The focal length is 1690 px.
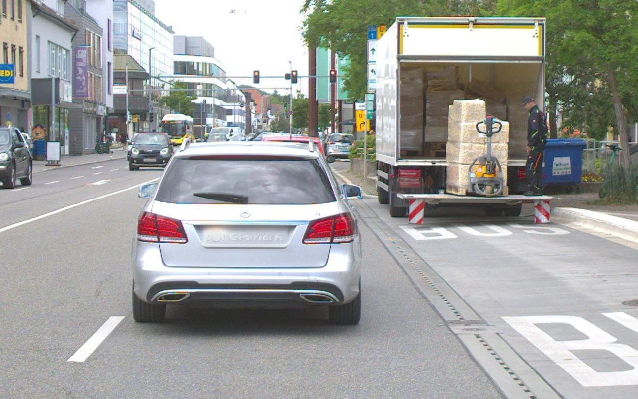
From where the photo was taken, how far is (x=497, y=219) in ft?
96.4

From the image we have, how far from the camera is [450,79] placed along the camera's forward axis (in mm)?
34626

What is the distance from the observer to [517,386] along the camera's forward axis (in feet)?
35.0

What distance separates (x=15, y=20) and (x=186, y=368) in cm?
7004

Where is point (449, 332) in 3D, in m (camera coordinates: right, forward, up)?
(1.04, 13.50, -1.05)

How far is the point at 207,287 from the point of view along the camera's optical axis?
12287 millimetres

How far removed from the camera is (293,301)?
12.3 metres

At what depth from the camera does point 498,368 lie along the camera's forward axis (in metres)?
11.5

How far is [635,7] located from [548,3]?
2.24 metres

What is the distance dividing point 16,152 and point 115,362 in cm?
3568

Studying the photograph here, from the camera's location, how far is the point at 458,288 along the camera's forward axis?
1712cm

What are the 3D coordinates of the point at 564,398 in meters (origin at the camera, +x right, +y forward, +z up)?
(1.47, 10.16, -1.18)

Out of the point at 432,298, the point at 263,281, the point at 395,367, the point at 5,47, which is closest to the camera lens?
the point at 395,367

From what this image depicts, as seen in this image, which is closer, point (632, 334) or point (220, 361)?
point (220, 361)

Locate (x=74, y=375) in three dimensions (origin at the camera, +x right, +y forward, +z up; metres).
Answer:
(-1.57, 10.84, -1.12)

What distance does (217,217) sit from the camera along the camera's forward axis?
12.4m

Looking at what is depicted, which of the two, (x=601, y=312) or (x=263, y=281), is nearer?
(x=263, y=281)

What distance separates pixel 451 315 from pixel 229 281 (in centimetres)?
314

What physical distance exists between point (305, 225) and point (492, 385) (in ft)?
7.69

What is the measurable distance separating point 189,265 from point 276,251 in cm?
68

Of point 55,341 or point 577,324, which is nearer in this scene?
point 55,341

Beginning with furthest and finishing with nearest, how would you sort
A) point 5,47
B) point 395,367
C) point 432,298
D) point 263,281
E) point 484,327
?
point 5,47 → point 432,298 → point 484,327 → point 263,281 → point 395,367

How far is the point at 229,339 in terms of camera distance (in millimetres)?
12936
